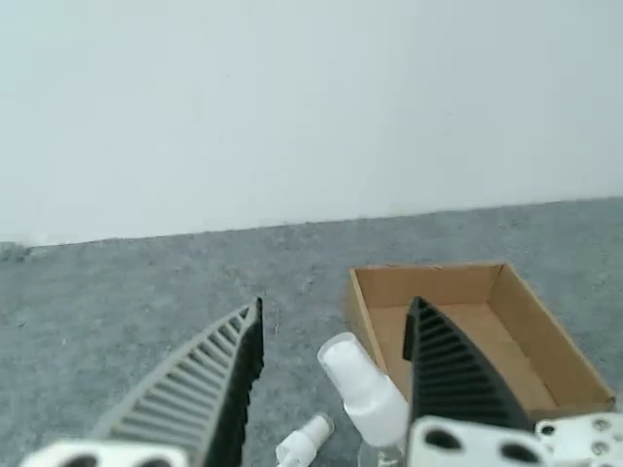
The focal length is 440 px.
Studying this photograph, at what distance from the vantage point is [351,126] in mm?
520

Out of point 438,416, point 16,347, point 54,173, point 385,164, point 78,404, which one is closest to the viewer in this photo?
point 438,416

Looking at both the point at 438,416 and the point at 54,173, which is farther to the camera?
the point at 54,173

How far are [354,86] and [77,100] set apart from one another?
0.289m

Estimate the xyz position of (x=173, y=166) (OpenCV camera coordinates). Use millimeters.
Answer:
(-154, -78, 500)

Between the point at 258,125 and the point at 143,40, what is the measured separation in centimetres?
13.9

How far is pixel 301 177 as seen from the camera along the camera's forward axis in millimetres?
543

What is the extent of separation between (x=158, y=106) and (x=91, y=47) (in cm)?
7.8

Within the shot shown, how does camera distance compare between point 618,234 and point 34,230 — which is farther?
point 618,234

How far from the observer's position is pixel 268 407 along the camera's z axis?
0.348 metres

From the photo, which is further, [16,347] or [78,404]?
[16,347]

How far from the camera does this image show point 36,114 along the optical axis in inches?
17.30

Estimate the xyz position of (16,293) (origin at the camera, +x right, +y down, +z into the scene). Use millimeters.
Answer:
(-299, 59, 448)

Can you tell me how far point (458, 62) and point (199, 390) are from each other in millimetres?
511

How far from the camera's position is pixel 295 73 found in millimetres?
470

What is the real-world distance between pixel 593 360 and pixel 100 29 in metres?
0.546

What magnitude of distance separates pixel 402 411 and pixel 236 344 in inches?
4.00

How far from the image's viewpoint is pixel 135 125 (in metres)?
0.466

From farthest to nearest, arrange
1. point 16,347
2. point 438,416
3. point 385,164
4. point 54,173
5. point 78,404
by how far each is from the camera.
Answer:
point 385,164 > point 54,173 > point 16,347 > point 78,404 > point 438,416

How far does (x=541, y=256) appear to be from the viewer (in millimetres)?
535

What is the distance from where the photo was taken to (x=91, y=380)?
36.4cm

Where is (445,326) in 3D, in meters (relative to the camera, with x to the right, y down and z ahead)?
(0.034, 0.023, 0.110)

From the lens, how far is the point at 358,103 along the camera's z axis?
1.657 feet
